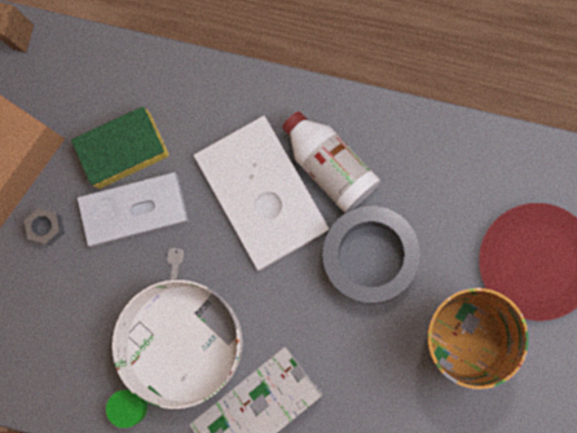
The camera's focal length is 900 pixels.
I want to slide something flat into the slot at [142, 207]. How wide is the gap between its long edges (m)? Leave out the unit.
0.015

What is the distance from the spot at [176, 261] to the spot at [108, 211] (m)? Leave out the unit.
0.101

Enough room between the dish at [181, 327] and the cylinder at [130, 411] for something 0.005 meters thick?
Yes.

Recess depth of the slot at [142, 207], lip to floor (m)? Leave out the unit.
0.009

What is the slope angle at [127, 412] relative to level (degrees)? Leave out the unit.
0

